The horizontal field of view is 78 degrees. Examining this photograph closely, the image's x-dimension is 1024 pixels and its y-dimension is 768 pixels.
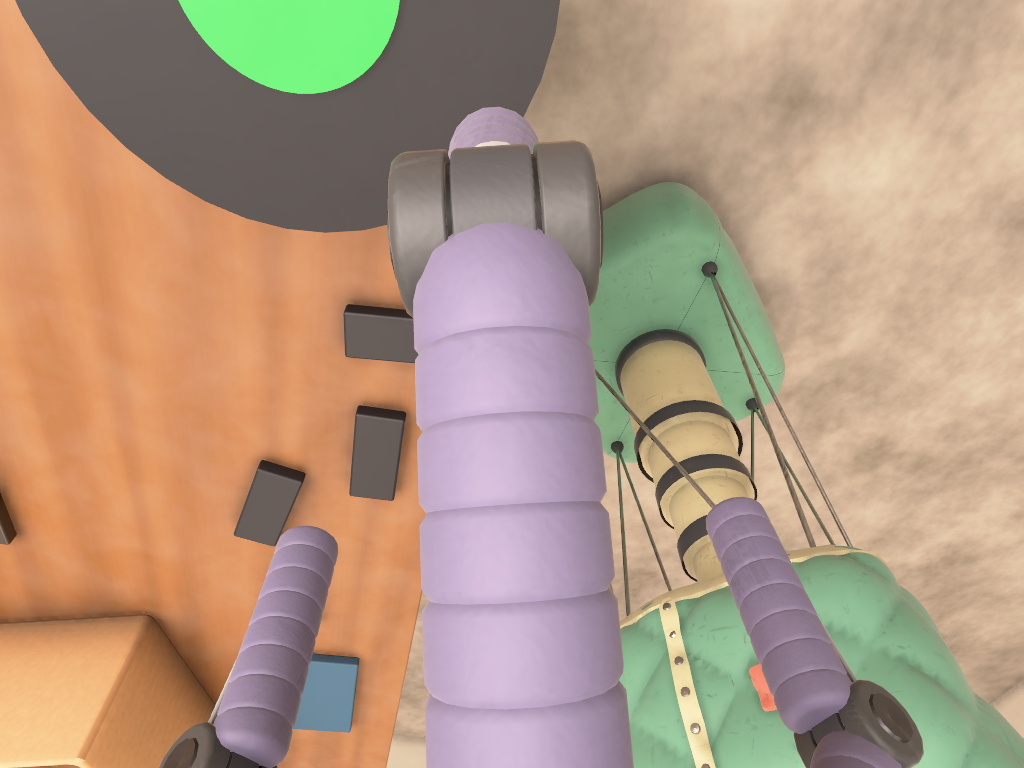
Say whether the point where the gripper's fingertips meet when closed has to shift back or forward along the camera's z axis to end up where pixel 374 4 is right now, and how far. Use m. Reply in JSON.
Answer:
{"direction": "forward", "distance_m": 0.080}

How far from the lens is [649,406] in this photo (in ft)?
3.474

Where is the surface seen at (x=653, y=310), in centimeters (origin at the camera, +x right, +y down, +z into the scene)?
(26.2, -13.6, 116.5)

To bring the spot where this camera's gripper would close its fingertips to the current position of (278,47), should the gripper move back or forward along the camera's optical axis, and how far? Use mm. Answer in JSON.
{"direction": "forward", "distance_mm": 87}

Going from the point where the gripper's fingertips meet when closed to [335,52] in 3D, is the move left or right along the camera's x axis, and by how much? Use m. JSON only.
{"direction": "left", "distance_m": 0.063}

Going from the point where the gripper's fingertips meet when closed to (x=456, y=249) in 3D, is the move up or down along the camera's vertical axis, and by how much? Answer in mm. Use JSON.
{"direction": "up", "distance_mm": 20}

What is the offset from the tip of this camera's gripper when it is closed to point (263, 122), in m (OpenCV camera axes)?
(-0.094, -0.108, 0.103)

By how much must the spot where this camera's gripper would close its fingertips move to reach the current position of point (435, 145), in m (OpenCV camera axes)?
(-0.030, -0.102, 0.110)

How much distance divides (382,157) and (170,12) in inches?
3.22

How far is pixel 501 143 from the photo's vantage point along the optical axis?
7.2cm

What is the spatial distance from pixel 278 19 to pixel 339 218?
0.236 feet

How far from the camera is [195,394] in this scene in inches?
17.36

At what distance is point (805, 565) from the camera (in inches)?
24.93

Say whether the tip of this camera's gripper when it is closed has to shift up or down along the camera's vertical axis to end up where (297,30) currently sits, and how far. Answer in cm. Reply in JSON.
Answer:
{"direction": "up", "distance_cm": 13.2}

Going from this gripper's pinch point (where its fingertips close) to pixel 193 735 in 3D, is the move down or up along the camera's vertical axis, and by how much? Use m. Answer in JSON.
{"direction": "down", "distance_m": 0.051}

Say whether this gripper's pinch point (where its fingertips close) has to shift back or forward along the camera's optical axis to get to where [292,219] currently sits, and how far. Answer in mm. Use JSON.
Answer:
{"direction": "forward", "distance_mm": 126}

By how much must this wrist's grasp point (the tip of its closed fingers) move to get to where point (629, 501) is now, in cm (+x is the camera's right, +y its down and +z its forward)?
(33.0, 32.0, 163.5)

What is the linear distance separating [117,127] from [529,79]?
0.155 m

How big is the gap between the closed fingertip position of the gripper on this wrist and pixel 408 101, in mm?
157

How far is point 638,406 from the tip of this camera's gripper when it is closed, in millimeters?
982
